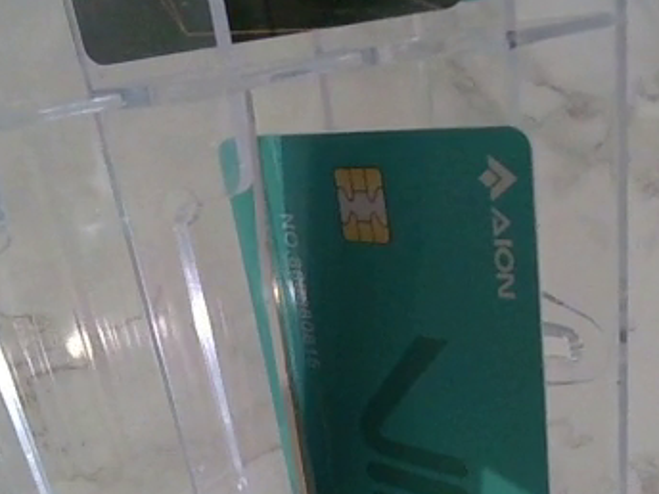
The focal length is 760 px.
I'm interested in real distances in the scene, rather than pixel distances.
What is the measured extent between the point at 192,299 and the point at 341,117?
6.3cm

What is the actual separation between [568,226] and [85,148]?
0.601ft

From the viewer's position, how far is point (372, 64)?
20.1 centimetres

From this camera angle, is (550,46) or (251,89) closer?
(251,89)

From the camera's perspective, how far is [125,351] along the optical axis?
0.17m

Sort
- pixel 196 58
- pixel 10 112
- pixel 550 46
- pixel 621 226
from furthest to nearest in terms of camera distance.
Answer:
pixel 621 226 > pixel 550 46 > pixel 196 58 > pixel 10 112

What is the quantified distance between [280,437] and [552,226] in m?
0.13

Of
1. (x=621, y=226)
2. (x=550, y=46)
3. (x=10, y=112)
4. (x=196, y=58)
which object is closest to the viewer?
(x=10, y=112)

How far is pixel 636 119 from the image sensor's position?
300 millimetres

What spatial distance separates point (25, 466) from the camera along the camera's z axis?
6.12 inches

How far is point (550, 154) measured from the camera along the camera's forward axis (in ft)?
0.87

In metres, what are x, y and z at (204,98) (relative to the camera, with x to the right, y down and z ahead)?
(-0.028, -0.033, 0.173)

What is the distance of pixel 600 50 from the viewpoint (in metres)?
0.28

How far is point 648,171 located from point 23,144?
249 mm

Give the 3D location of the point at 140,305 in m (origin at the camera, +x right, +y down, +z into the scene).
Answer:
(-0.043, 0.013, 0.170)

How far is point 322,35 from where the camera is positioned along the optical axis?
0.635 feet

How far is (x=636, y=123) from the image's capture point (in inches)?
11.84

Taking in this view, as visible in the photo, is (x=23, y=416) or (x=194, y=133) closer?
(x=23, y=416)

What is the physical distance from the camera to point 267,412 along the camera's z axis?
19.7 centimetres

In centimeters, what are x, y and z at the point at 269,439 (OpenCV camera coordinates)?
(-1.6, 5.2, 19.9)

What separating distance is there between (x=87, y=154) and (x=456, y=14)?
0.12 m

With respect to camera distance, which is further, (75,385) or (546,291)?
(546,291)

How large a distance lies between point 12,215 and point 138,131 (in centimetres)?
3.3
